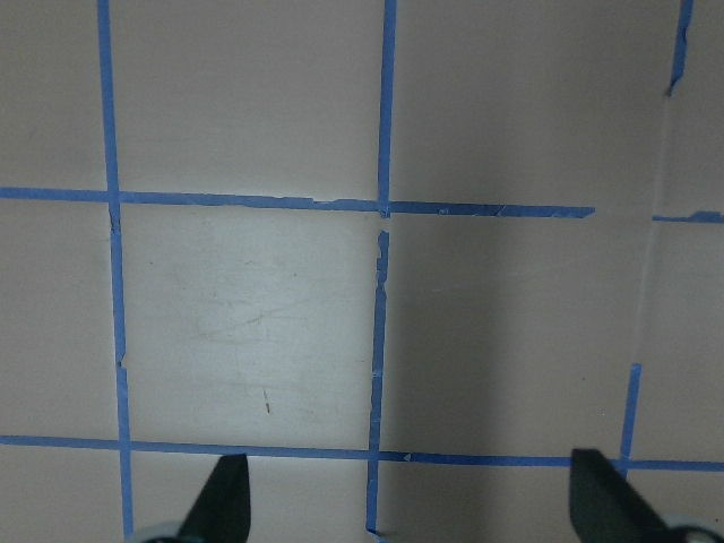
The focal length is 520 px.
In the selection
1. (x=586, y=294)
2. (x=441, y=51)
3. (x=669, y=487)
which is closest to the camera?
(x=441, y=51)

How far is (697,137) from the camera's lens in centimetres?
45.2

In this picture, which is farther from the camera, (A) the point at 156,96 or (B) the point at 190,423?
(B) the point at 190,423

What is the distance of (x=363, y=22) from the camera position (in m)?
0.44

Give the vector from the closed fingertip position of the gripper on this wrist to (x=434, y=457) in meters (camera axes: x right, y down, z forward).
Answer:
(0.054, 0.123, 0.346)

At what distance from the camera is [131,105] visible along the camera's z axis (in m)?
0.45

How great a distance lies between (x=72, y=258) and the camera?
47.5 cm

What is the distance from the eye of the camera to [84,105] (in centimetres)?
45.1

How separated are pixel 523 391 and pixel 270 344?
24.2 centimetres

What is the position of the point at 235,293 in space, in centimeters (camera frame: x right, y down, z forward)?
(-12.0, 2.1, 48.0)

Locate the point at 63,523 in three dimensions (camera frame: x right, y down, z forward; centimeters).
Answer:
(-30.5, 25.4, 52.4)

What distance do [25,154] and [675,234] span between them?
0.58 meters

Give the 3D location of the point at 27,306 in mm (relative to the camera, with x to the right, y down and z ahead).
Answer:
(-314, 33, 484)

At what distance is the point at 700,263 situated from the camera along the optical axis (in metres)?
0.47

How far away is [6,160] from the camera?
46.0 centimetres

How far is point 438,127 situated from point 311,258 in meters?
0.16

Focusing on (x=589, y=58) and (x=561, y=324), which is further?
(x=561, y=324)

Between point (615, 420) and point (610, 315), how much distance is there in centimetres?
10.5

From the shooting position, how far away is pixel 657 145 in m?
0.45

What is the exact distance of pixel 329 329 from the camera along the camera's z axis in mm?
486

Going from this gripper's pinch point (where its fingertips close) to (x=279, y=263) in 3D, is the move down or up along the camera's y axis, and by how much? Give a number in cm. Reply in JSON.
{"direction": "up", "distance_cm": 6.5}

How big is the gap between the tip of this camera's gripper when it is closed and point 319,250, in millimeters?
326

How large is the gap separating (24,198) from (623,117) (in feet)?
1.74

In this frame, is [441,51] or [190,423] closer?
[441,51]

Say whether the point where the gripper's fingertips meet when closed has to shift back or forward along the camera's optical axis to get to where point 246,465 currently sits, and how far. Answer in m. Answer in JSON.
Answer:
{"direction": "back", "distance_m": 0.018}

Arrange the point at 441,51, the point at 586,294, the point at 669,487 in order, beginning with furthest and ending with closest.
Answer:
the point at 669,487 > the point at 586,294 > the point at 441,51

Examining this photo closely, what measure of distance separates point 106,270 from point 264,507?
274 millimetres
